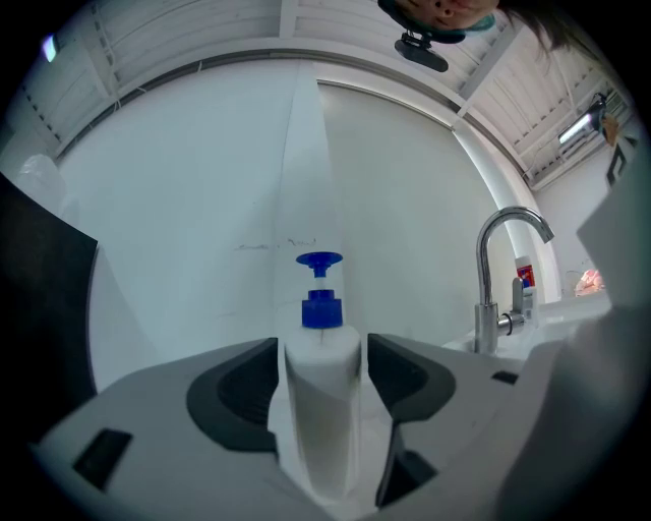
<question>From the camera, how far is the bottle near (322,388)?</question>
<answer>about 7.4 centimetres</answer>
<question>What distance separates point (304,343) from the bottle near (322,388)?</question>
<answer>about 2.9 centimetres</answer>
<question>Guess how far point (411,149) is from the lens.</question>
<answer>about 65.5 centimetres</answer>
